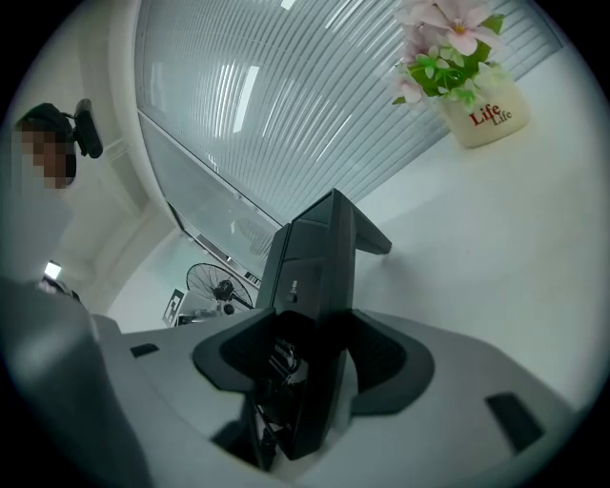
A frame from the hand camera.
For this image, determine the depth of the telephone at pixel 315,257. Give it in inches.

3.8

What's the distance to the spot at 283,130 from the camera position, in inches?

13.9

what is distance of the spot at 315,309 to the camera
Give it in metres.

0.080

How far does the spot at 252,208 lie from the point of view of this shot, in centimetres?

61.1

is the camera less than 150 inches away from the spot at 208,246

yep

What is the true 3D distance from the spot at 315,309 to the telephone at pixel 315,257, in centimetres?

3.3

